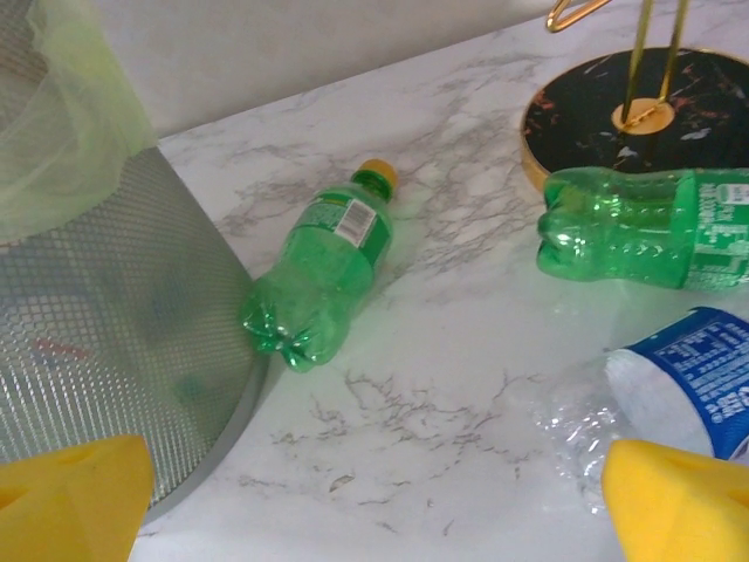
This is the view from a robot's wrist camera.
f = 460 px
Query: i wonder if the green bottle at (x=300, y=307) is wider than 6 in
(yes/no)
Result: No
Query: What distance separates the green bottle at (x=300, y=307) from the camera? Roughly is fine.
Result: 0.25 m
